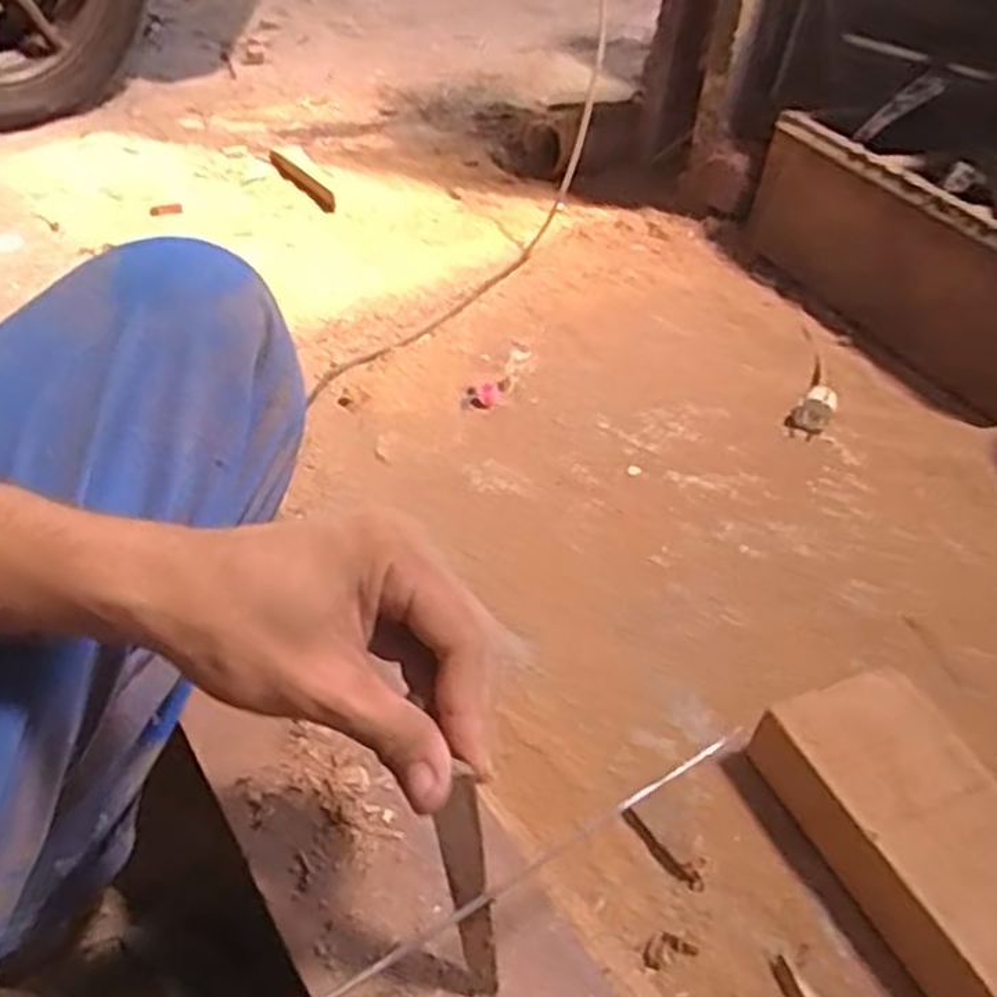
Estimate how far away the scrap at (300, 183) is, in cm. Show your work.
Edges: (269, 152), (336, 208)
True size ≈ 13.9 cm
Apparent size = √((336 - 269)² + (208 - 152)²) = 87 px
Focal length ≈ 920 px
Distance from the camera = focal length · true size / apparent size = 920 · 13.9 / 87 = 147.0 cm
